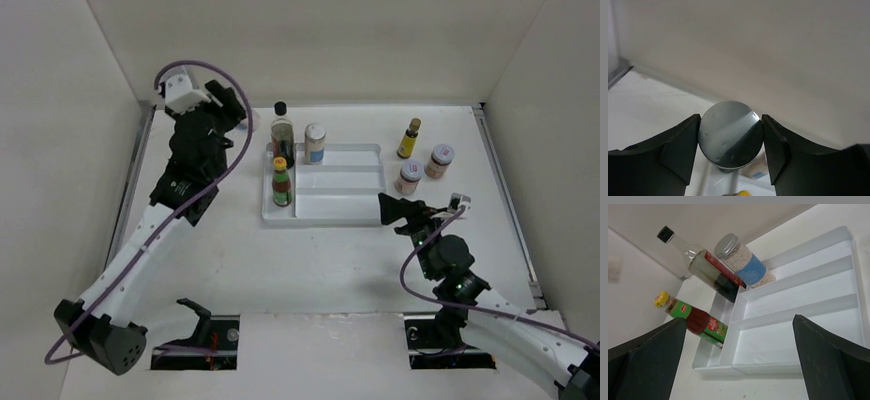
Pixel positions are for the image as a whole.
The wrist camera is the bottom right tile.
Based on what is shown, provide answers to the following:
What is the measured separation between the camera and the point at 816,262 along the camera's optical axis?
0.418 meters

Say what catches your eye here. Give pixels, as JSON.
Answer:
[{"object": "tray", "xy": [802, 302]}]

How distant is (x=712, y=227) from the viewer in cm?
72.6

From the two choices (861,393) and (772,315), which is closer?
(861,393)

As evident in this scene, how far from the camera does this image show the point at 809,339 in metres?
0.111

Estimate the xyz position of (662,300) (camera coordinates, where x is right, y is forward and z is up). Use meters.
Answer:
(-0.140, 0.377, 0.003)

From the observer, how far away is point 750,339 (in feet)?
1.414

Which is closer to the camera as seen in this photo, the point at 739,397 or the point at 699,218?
the point at 739,397

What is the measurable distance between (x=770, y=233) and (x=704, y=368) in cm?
44.4

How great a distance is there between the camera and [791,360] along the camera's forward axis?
339 mm

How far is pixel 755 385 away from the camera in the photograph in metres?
0.366

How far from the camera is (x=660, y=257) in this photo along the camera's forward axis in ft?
3.073

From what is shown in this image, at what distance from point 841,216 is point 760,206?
0.263m

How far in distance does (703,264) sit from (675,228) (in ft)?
1.298

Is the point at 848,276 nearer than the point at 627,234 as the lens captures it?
Yes

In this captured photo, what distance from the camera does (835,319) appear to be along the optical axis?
32.1 cm

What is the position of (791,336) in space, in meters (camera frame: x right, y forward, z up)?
(0.094, 0.363, -0.062)

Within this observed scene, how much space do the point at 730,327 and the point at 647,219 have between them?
22.89 inches
